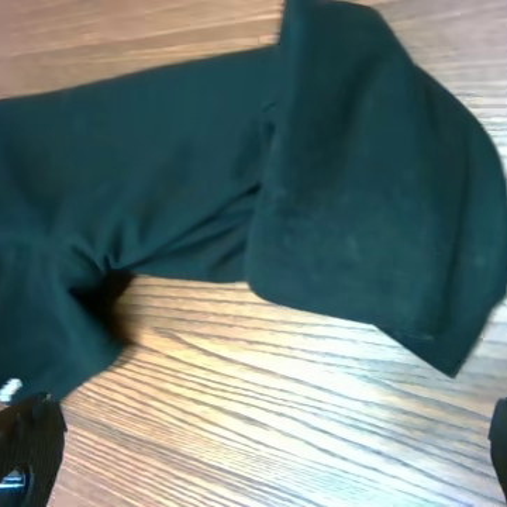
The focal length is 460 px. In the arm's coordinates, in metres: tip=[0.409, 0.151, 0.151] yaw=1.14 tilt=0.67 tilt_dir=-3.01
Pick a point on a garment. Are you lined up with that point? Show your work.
Garment: at (295, 189)
Spot straight below the gripper: (395, 352)
Gap right in the picture ≈ -0.046 m
Gap up in the picture ≈ 0.085 m
Picture right, in the arm's axes = (cos(yaw), sin(yaw)) = (cos(1.14), sin(1.14)) = (0.418, 0.909)
Picture up, in the arm's axes = (-sin(yaw), cos(yaw)) = (-0.909, 0.418)
Move = gap right × picture right + gap up × picture up = -0.046 × (0.418, 0.909) + 0.085 × (-0.909, 0.418) = (-0.096, -0.006) m
Goal = tip + move = (0.409, 0.151) + (-0.096, -0.006) = (0.313, 0.145) m
Distance to move = √((-0.096)² + (-0.006)²) = 0.096 m
Lined up (within 0.02 m)? 0.096 ≥ 0.02, so no
